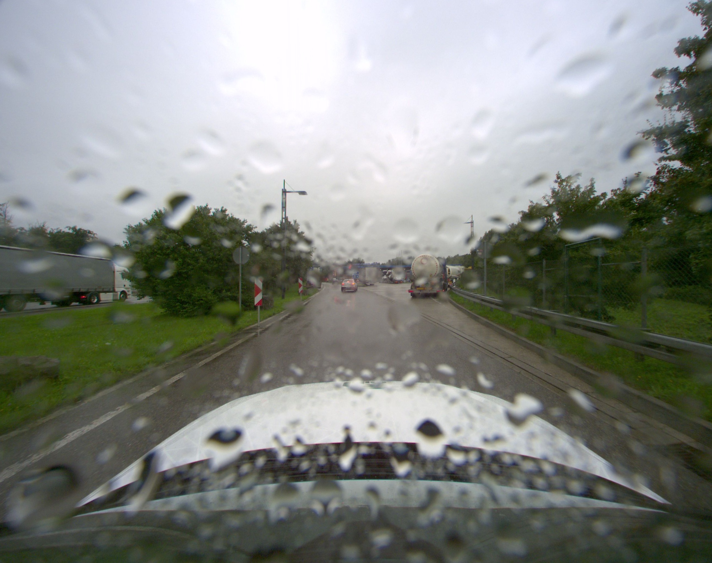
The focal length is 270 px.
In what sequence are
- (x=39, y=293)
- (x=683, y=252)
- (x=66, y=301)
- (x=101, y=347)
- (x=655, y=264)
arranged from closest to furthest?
1. (x=101, y=347)
2. (x=683, y=252)
3. (x=655, y=264)
4. (x=39, y=293)
5. (x=66, y=301)

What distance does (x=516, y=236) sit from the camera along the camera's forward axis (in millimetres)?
19099

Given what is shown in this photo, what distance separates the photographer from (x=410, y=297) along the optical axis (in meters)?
19.8

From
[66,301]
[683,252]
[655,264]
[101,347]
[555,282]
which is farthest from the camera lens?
[66,301]

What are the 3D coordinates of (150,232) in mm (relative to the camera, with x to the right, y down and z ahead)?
(-9112, -2044, 11552)

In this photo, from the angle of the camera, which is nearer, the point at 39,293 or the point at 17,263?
the point at 17,263

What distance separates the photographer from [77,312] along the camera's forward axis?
1502cm

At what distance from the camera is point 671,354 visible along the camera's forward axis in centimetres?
2512

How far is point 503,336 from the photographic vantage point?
6705mm

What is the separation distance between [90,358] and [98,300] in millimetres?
25811

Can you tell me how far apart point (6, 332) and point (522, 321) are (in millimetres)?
17383

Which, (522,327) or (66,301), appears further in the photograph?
(66,301)

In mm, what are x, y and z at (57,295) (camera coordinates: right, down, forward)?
(-22857, 1179, 20078)

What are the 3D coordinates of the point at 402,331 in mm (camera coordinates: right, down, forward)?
(1183, 1467, 7659)

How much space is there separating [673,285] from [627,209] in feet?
8.35

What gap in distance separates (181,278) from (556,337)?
44.0ft

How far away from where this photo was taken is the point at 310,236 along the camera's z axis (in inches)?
714

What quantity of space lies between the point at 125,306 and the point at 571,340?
25600mm

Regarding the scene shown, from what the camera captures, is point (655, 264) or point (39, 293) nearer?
point (655, 264)

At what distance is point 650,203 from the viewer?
612cm

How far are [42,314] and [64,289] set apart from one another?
28.6 feet

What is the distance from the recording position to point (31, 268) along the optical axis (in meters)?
17.7

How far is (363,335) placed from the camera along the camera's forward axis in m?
7.21
